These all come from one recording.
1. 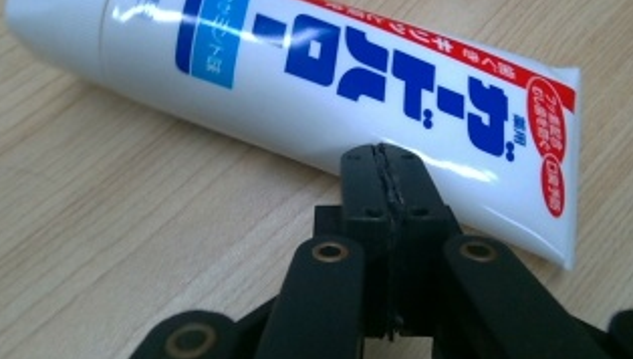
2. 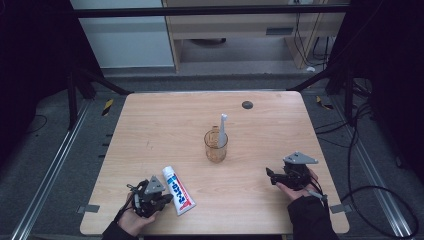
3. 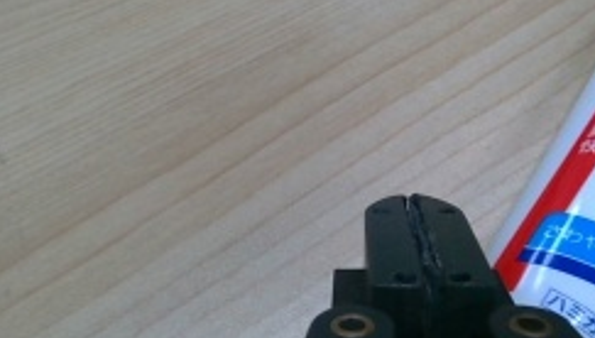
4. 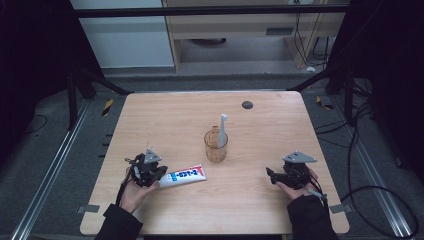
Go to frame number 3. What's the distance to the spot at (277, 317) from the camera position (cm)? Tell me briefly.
13.5 cm, roughly.
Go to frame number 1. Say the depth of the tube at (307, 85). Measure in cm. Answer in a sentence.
It's 10.8 cm away.
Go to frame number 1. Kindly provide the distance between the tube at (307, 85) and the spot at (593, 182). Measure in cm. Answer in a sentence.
It comes to 9.0 cm.
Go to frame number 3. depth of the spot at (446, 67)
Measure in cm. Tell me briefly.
Depth: 16.3 cm.
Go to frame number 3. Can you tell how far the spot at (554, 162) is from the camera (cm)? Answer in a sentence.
It's about 13.6 cm away.
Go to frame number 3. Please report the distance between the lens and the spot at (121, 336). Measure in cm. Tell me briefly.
About 13.8 cm.
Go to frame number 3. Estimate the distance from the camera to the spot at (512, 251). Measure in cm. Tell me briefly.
Estimated at 12.8 cm.
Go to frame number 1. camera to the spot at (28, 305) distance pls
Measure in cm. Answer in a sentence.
The camera is 11.8 cm from the spot at (28, 305).
